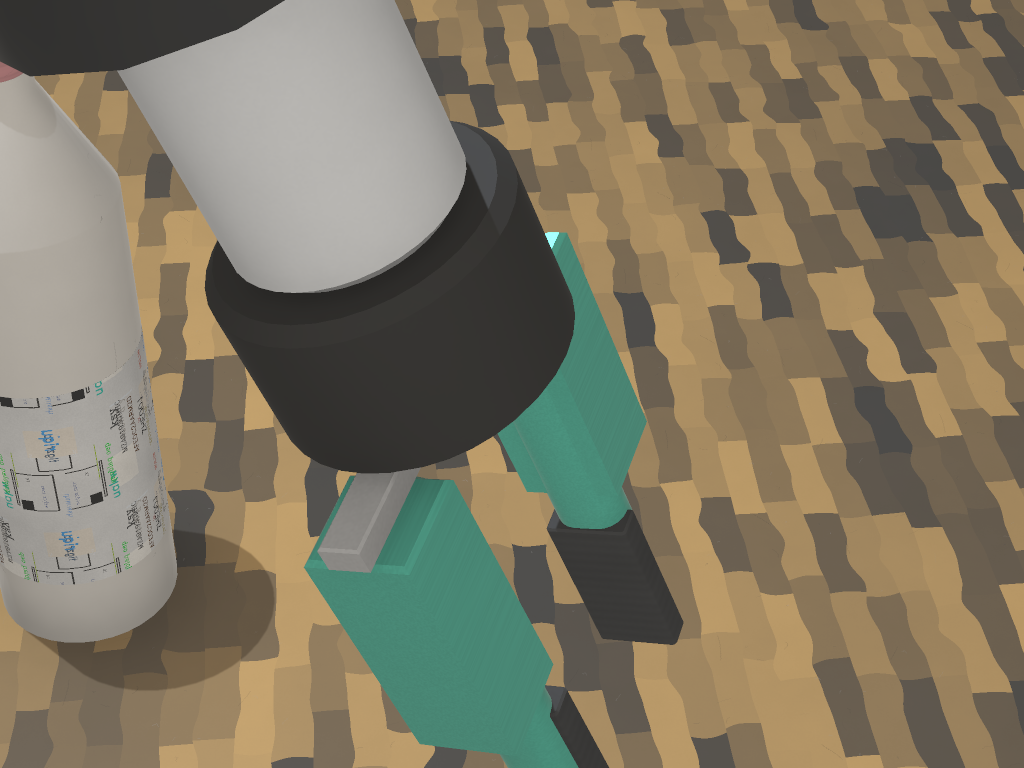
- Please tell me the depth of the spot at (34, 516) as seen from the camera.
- 846 mm or so.
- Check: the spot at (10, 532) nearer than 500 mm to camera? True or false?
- false
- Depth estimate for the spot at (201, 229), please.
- Around 1182 mm.
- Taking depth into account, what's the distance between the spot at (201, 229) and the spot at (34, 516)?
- Estimated: 373 mm.
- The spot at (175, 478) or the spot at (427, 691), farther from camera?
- The spot at (175, 478), it's more distant.
